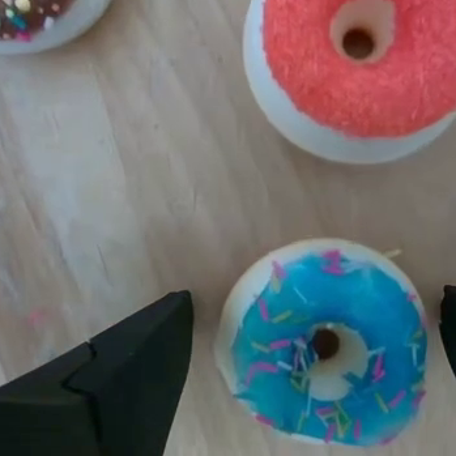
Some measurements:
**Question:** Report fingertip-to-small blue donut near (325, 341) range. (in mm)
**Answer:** Approximately 16 millimetres.

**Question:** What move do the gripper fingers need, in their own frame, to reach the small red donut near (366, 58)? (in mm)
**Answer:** Right: 9 millimetres, up: 58 millimetres, back: 3 millimetres.

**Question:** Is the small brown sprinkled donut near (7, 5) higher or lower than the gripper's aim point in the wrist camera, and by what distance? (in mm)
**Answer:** Up: 68 millimetres.

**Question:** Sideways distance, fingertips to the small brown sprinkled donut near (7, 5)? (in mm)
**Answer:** Left: 63 millimetres.

